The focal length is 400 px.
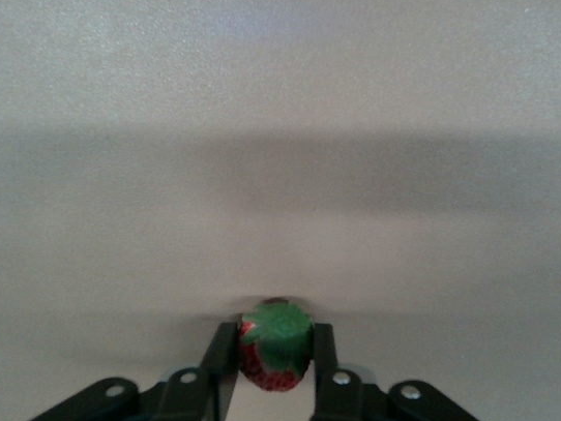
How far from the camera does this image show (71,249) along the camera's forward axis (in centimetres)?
16.1

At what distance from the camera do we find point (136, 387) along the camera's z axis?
0.384 feet

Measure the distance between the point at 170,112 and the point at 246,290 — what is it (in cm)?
7.4

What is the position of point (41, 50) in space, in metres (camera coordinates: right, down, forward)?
(-0.083, -0.056, 0.142)

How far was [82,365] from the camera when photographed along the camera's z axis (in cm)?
17.5

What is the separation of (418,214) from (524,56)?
0.07 meters

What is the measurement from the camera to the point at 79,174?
0.15 m

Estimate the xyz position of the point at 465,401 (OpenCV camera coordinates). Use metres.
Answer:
(0.082, 0.085, 0.174)

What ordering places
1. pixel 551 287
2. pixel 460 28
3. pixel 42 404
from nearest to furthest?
pixel 460 28, pixel 551 287, pixel 42 404

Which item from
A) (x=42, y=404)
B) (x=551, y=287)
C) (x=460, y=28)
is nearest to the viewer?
(x=460, y=28)

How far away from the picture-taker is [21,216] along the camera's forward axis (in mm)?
158

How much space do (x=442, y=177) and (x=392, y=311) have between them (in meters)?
0.06

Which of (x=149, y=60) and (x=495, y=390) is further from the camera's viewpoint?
(x=495, y=390)

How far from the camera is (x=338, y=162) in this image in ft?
0.49

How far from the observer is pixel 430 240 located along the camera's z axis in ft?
0.51

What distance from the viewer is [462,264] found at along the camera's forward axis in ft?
0.52

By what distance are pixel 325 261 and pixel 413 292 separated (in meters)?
0.04

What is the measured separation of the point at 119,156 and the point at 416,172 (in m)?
0.11

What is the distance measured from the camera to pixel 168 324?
0.552ft

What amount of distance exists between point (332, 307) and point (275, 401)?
5.1 centimetres

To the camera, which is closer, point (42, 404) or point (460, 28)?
point (460, 28)

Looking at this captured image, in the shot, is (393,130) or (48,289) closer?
(393,130)

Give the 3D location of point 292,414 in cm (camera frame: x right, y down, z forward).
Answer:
(0.5, 9.0, 17.8)
